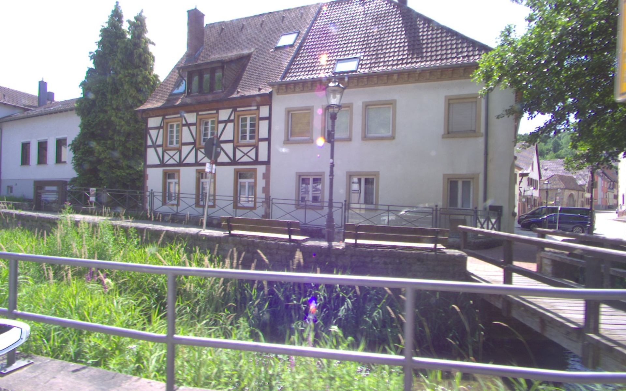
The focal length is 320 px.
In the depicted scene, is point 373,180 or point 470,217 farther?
point 373,180

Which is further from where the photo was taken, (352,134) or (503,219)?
(352,134)

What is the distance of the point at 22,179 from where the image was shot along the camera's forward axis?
25789mm

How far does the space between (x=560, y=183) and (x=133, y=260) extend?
7563cm

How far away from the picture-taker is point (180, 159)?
16987mm

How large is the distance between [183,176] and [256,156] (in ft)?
14.8

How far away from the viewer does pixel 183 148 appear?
55.5 feet

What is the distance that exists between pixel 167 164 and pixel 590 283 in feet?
64.7

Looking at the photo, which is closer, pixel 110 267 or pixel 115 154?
pixel 110 267

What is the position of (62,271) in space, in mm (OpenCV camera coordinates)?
(-6079, 1634, 7747)

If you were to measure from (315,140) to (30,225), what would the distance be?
10.7m

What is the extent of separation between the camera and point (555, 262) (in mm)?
6211

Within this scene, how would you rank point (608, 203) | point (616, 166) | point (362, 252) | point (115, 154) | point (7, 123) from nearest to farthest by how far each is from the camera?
1. point (362, 252)
2. point (616, 166)
3. point (115, 154)
4. point (7, 123)
5. point (608, 203)

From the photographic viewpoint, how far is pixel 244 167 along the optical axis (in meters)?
15.5

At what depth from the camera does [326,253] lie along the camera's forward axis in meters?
6.53

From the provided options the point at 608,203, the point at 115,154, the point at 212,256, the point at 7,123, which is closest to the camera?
the point at 212,256

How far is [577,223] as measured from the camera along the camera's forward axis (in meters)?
23.8

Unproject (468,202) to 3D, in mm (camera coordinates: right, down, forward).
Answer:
(5984, 56, 12398)

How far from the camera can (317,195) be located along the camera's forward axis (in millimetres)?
14546

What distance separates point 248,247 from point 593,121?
9.32 m

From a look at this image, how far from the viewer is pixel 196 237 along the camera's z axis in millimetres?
7725

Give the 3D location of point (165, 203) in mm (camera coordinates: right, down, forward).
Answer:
(-8104, 102, 17482)

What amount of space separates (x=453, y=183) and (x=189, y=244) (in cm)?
995
